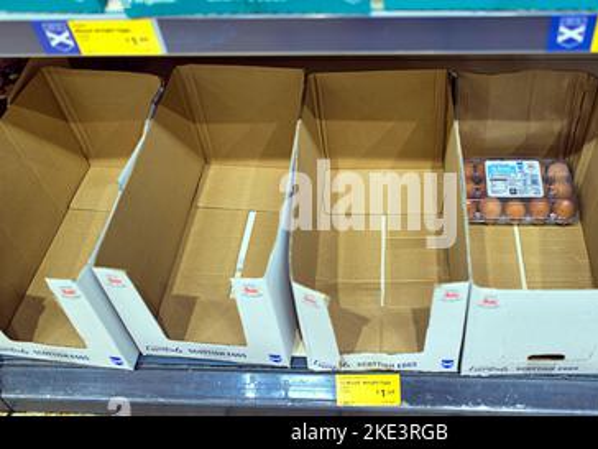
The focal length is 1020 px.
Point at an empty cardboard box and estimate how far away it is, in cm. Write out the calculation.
Position in the image: (554, 262)
Edges: (544, 71), (564, 370)
Span in pixels = sqrt((564 - 544)^2 + (370 - 71)^2) = 300 px
Physical span: about 49.5 cm
Depth = focal length * physical span / span in pixels = 1020 * 49.5 / 300 = 168.3 cm
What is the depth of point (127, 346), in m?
1.606
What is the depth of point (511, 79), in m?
1.724
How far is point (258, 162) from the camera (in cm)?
187.8
